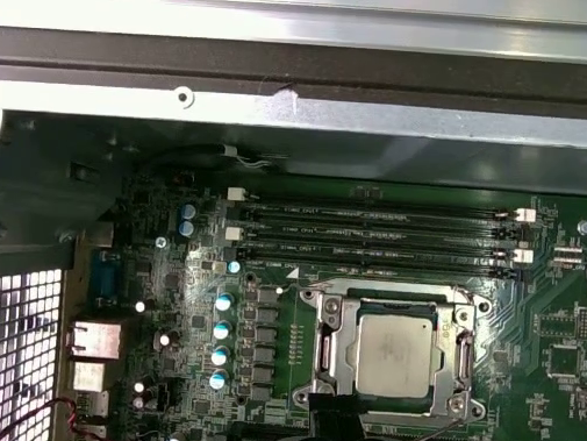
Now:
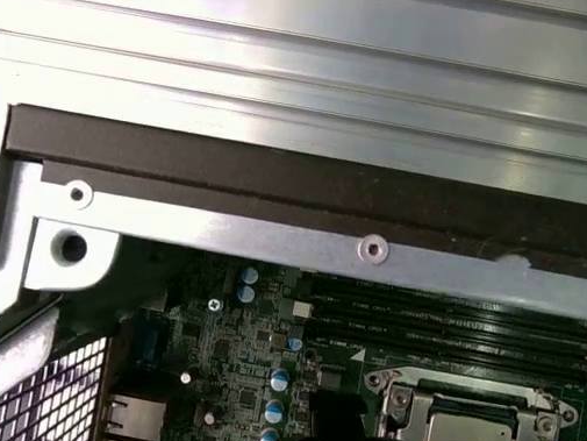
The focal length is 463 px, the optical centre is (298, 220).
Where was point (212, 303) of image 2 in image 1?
[159, 241]
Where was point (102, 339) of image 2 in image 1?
[57, 270]
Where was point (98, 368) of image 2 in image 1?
[56, 296]
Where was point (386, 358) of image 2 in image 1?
[317, 274]
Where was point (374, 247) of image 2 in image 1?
[183, 95]
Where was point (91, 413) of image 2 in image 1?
[54, 336]
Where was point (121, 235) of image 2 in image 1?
[4, 110]
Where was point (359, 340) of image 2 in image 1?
[292, 259]
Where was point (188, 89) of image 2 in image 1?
hidden
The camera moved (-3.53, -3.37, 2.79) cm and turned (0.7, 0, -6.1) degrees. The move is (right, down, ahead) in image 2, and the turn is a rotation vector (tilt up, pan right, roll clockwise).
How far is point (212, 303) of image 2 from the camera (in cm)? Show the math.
Match in image 1: (159, 241)
Lens distortion: small
With the camera's turn undone = (159, 241) rotated by (-0.7, 0, 6.1) degrees = (157, 232)
Shift in y = 232 − 303 = -71 px
Pixels from centre = 232 − 220 = 12 px
Depth = (focal length × move down − pixels from centre × move ahead) ÷ shift = (463 × (-3.37) − 12 × 2.79) ÷ (-71) = (-1560.31 − 33.48) ÷ (-71) = -1593.79 ÷ (-71) = 22.4 cm
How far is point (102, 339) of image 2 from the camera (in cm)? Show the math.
Match in image 1: (57, 270)
Lens distortion: small
With the camera's turn undone = (57, 270) rotated by (-0.7, 0, 6.1) degrees = (52, 250)
Shift in y = 250 − 339 = -89 px
Pixels from centre = 250 − 220 = 30 px
Depth = (focal length × move down − pixels from centre × move ahead) ÷ shift = (463 × (-3.37) − 30 × 2.79) ÷ (-89) = (-1560.31 − 83.7) ÷ (-89) = -1644.01 ÷ (-89) = 18.5 cm
